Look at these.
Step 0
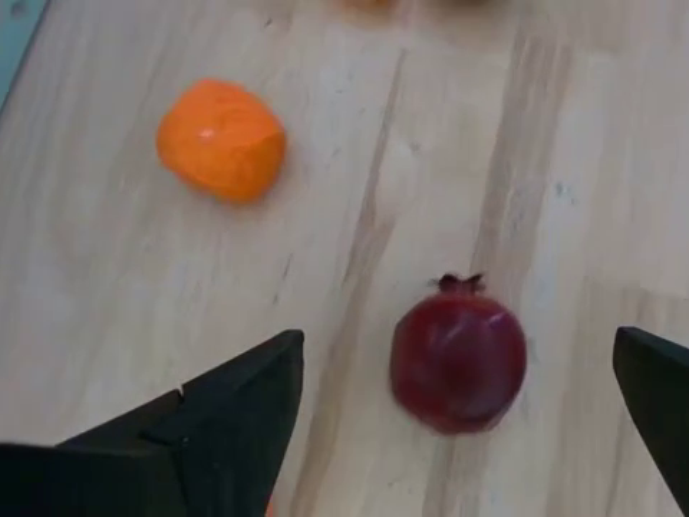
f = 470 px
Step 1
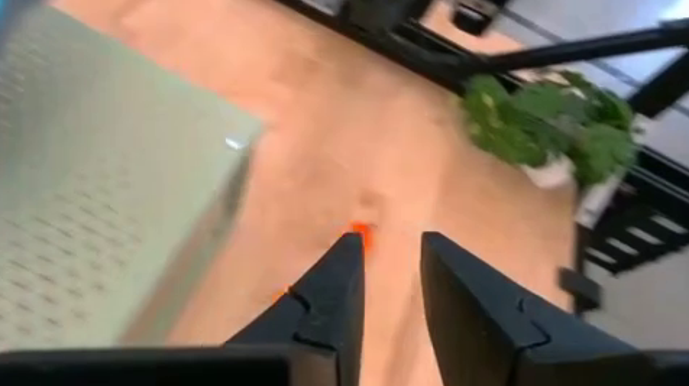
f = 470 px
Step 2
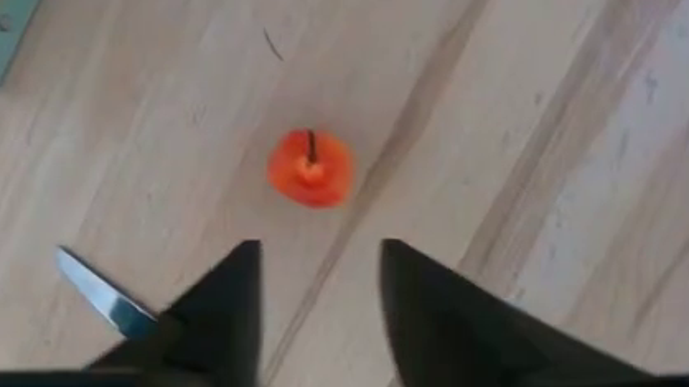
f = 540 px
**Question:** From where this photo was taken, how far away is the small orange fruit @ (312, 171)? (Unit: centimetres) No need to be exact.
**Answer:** 19cm

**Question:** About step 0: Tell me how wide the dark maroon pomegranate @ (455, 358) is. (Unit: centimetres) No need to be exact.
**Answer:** 4cm

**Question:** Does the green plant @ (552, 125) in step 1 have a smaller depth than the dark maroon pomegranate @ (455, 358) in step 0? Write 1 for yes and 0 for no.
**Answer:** 0

